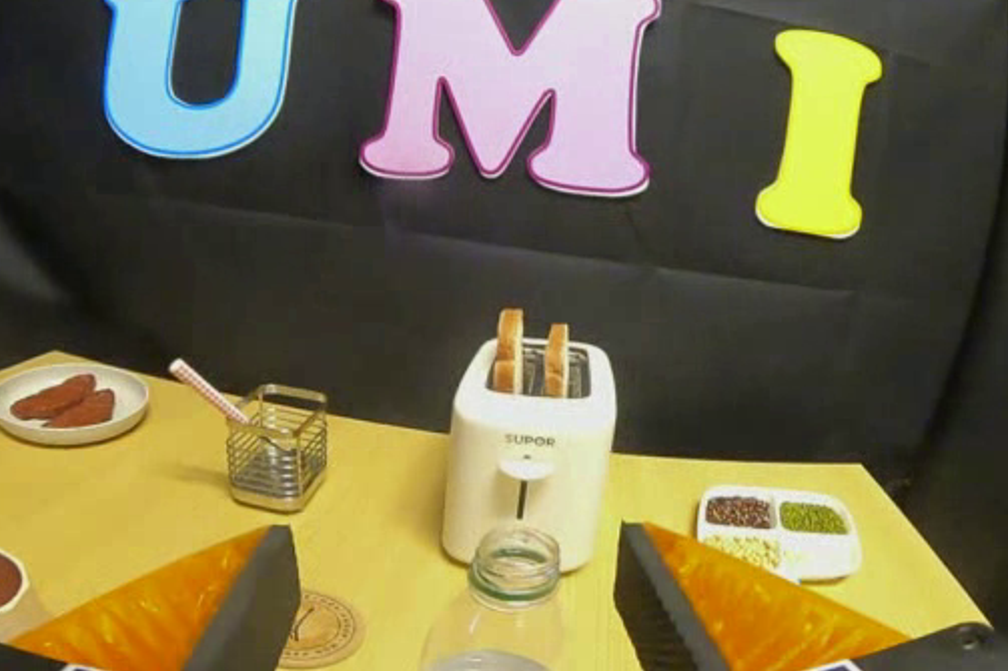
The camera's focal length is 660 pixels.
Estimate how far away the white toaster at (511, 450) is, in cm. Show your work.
Actual size: about 11.5 cm
Opposite edges: (450, 445), (608, 460)
Size in pixels = sqrt((608 - 450)^2 + (460 - 445)^2) = 159 px
Distance from the camera = focal length * actual size / size in pixels = 660 * 11.5 / 159 = 47.7 cm
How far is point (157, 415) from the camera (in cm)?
71.2
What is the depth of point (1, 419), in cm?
58.9
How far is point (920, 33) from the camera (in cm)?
70.6
